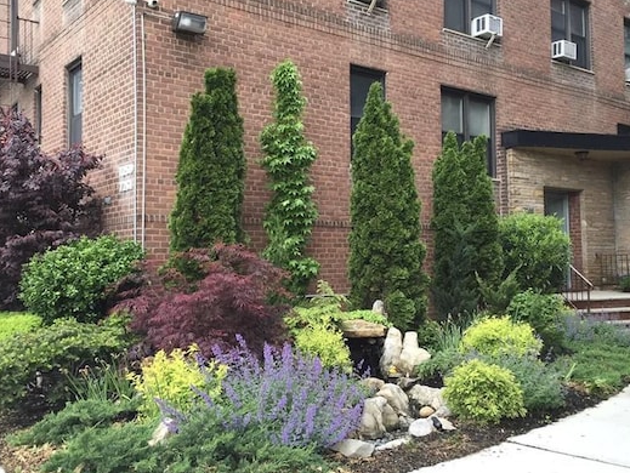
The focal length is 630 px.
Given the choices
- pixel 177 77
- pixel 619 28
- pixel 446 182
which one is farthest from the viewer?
pixel 619 28

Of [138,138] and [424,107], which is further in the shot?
[424,107]

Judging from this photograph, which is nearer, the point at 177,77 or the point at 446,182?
the point at 177,77

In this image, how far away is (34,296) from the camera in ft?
23.5

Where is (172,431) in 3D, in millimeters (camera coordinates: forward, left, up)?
(4425, 993, -1362)

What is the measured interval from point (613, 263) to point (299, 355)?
37.2 ft

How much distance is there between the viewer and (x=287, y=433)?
4.31 metres

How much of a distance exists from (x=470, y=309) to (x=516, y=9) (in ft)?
23.3

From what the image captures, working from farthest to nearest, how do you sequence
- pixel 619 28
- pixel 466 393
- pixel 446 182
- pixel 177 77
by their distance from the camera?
1. pixel 619 28
2. pixel 446 182
3. pixel 177 77
4. pixel 466 393

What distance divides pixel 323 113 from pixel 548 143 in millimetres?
5228

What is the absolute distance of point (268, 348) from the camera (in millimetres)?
5187

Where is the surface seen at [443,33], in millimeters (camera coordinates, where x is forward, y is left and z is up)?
(11635, -2395, 3784)

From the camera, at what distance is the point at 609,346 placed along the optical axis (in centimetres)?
869

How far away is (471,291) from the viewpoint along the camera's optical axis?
9.49 m

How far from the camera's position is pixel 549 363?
7.68 metres

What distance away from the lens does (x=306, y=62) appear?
381 inches

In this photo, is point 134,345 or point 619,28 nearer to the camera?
point 134,345

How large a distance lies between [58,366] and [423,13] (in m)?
8.78

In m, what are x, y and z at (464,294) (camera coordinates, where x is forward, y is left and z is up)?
(9.46, -2.25, -0.87)

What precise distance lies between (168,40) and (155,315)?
3974 millimetres

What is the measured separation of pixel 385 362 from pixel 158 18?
5252mm

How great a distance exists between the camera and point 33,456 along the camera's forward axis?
4722 mm

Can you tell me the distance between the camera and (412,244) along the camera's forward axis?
8605 mm
